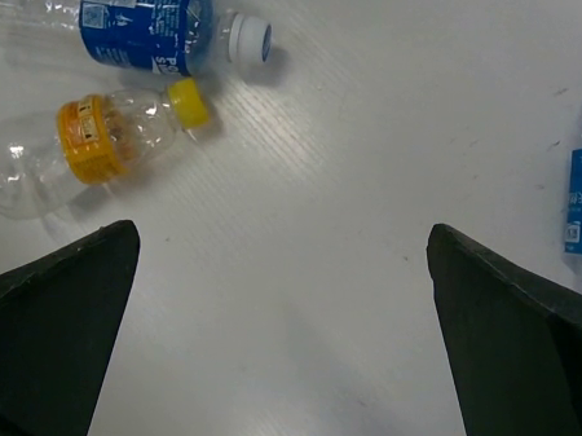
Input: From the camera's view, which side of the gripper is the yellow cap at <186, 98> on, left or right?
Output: left
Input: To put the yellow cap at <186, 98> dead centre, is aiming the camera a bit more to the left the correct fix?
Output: yes
